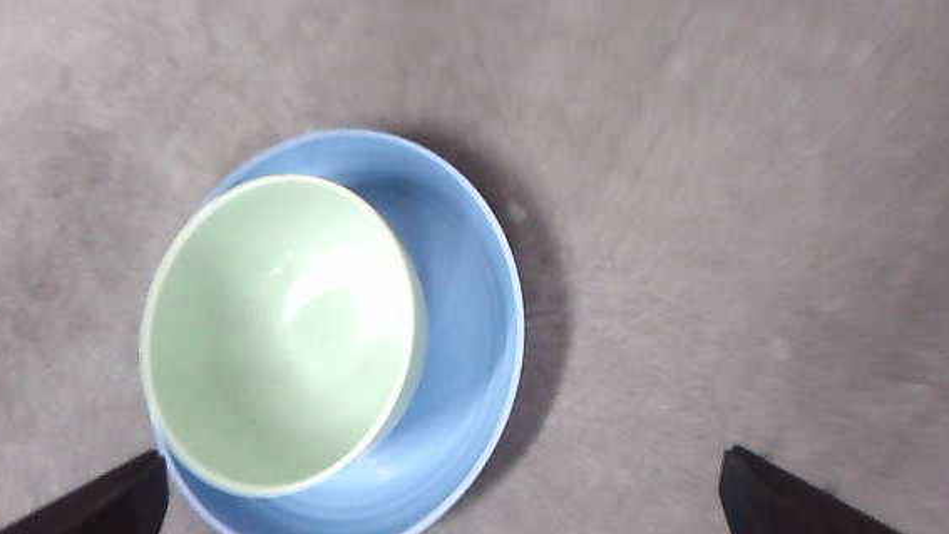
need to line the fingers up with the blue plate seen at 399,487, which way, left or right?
Left.
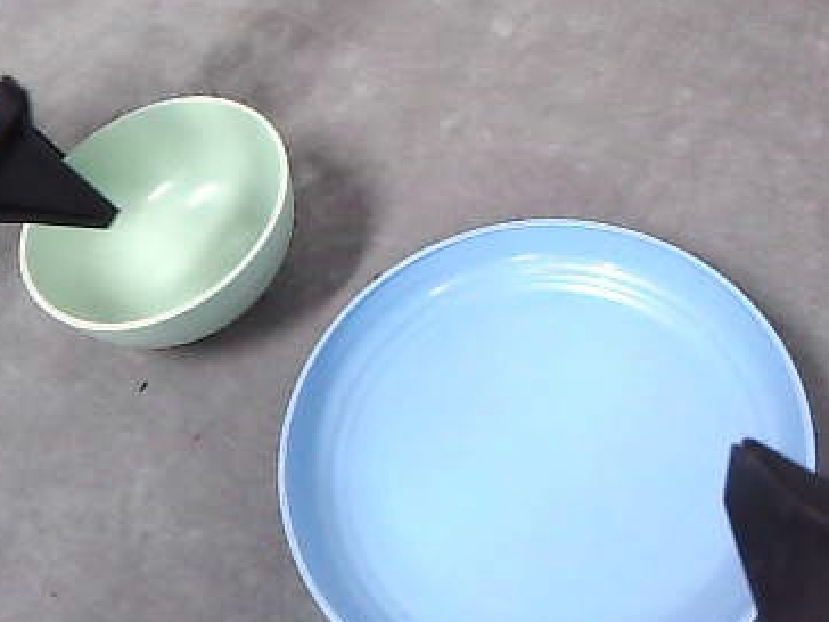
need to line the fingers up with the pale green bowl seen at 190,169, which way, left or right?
Left.
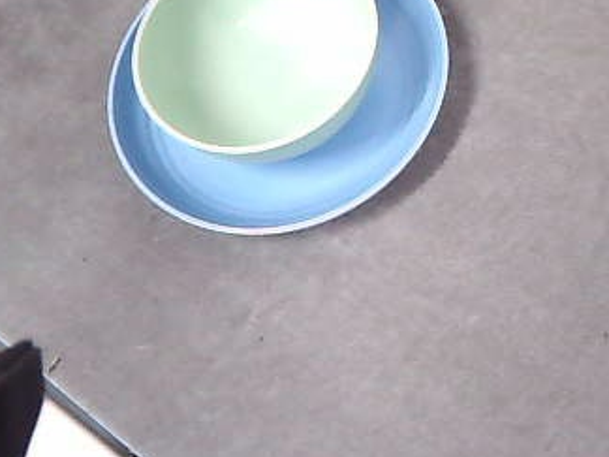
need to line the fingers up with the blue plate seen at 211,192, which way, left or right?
Left.
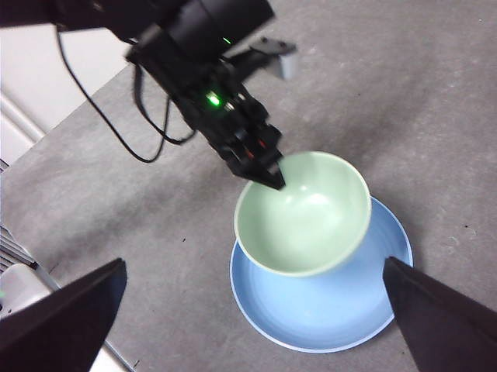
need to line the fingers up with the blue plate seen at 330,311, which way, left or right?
Right.
